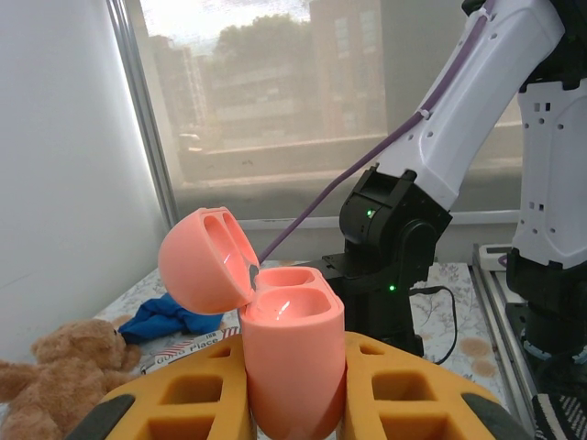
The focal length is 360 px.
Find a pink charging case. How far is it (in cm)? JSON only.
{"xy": [290, 311], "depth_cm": 7.3}
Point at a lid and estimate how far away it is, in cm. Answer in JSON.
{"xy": [208, 261], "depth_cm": 6.6}
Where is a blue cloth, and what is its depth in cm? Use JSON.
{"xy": [160, 316], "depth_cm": 60.2}
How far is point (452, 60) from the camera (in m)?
0.31
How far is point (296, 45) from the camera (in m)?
0.77
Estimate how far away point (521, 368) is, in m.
0.44
